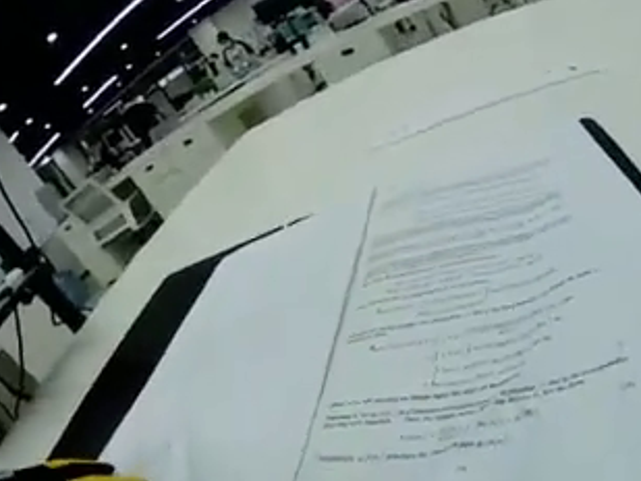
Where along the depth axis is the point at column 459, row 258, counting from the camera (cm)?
approximately 23.7 cm

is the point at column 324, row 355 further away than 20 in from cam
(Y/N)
N

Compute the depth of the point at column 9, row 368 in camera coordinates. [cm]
approximately 150.3 cm

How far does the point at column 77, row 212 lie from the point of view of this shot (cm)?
approximately 309.5 cm

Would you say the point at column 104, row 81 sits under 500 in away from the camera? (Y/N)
Y

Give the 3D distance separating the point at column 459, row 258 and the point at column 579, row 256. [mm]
approximately 70 mm

